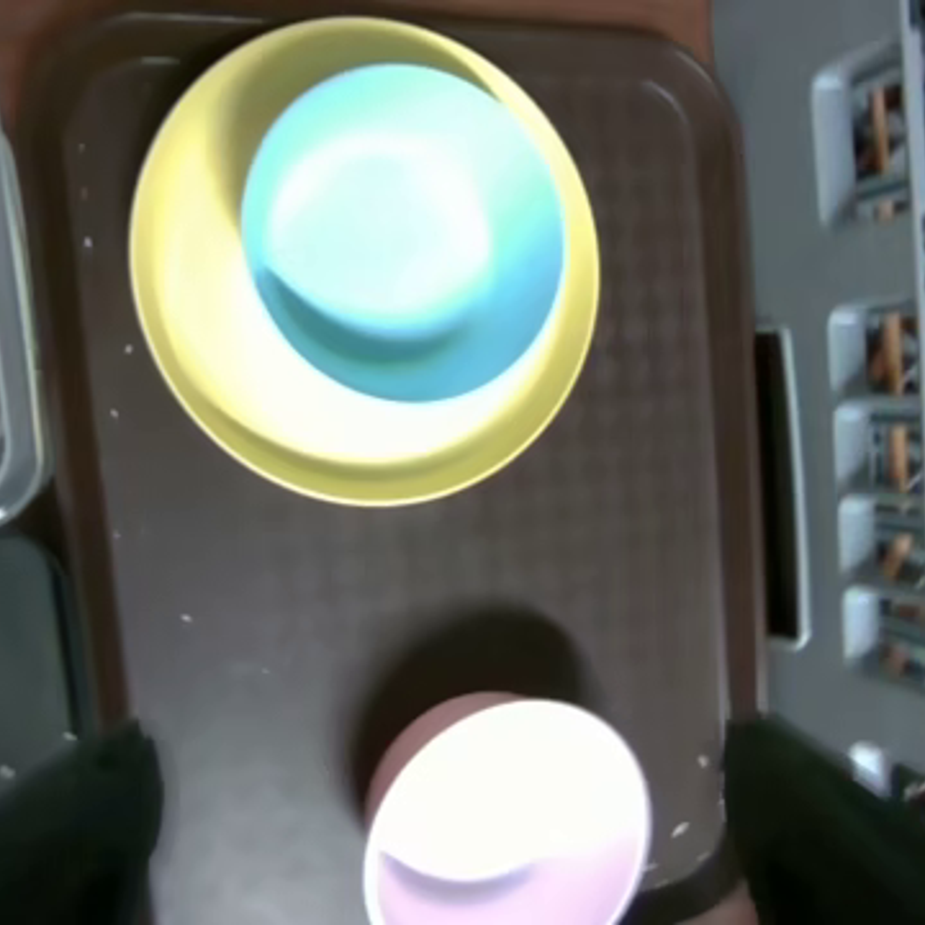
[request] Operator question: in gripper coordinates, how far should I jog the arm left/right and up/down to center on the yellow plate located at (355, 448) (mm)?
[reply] 31 mm to the left and 71 mm down
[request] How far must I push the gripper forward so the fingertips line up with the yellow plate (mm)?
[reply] approximately 235 mm
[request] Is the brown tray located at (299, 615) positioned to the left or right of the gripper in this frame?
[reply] left
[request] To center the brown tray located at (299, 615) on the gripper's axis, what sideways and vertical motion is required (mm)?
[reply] 54 mm to the left and 133 mm down
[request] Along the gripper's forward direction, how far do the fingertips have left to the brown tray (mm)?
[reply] approximately 208 mm
